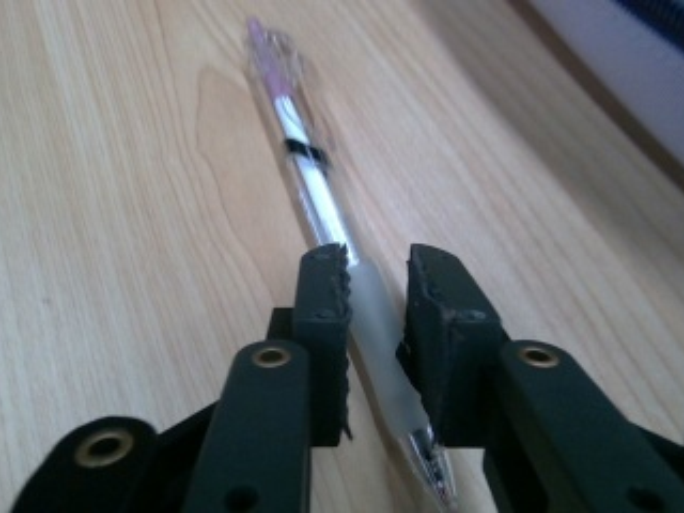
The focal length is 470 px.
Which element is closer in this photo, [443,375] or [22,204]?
[443,375]

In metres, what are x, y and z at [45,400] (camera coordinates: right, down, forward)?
(-0.071, 0.035, 0.111)

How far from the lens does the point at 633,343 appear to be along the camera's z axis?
0.110 metres

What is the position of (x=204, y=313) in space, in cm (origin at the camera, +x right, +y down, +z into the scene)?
(-3.5, 1.4, 11.8)

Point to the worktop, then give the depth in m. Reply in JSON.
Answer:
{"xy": [48, 214], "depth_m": 0.132}

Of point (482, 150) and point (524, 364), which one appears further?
point (482, 150)

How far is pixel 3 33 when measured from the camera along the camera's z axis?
16.4cm

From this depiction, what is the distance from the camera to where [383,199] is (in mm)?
129

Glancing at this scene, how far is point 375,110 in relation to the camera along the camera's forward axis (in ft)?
0.467

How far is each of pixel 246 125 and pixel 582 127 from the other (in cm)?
10.0

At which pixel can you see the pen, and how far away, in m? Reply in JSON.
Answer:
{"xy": [315, 197], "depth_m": 0.126}

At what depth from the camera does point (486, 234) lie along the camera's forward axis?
124 mm

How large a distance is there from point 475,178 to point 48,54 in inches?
5.91

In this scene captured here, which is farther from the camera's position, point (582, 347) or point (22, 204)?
point (22, 204)

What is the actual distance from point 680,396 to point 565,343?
2.7cm

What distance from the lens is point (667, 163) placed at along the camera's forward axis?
130 mm

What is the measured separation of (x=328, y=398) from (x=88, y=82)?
139 millimetres

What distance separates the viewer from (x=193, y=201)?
13.2 centimetres

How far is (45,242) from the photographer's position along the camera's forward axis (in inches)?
5.05
